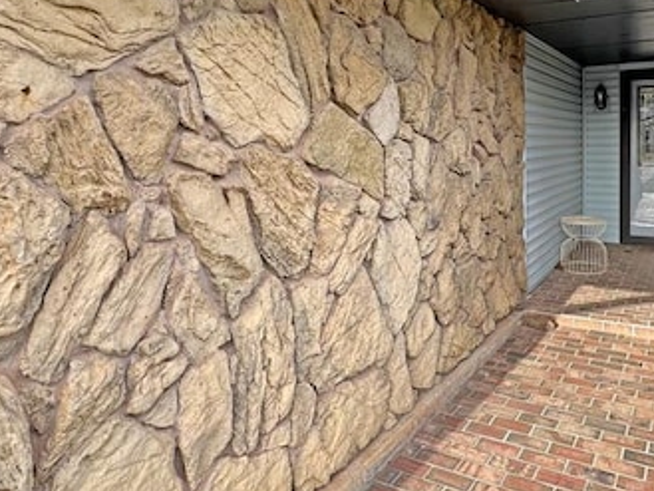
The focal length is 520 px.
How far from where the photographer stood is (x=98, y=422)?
1.70 meters

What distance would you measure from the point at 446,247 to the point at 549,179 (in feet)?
9.33

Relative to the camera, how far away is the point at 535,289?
5.04m

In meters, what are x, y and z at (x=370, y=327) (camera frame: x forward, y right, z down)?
(2.69, 0.25, 0.39)

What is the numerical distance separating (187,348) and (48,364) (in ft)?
1.36

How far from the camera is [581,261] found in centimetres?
582

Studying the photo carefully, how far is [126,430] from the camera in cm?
178

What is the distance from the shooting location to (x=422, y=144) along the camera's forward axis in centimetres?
299

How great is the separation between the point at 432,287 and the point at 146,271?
192cm

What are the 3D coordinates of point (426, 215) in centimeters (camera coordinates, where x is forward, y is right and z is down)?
(310, 63, -19)

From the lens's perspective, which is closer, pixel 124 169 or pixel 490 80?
pixel 124 169

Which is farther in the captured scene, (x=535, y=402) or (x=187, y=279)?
(x=535, y=402)

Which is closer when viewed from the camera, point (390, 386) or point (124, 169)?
point (124, 169)

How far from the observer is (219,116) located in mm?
1844

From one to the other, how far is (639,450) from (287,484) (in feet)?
5.80

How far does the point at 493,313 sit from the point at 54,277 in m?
3.29

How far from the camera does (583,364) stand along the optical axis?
356cm

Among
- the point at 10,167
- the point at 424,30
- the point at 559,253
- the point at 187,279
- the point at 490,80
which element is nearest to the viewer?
the point at 10,167

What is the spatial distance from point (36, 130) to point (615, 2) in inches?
140

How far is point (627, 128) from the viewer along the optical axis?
20.3 feet

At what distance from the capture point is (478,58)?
11.5 ft

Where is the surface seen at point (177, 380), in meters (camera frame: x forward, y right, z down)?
(1.88, -0.44, 0.41)

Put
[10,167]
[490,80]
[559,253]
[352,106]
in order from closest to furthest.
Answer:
1. [10,167]
2. [352,106]
3. [490,80]
4. [559,253]
